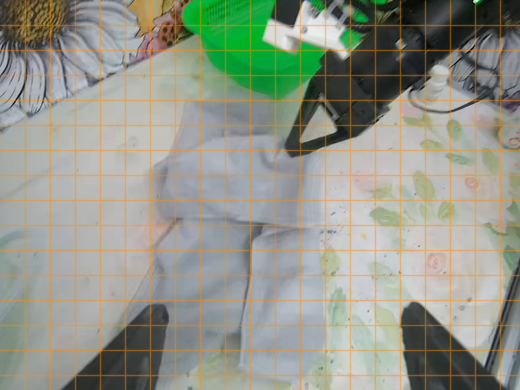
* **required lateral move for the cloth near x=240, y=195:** left
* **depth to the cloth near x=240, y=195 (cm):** 35.3
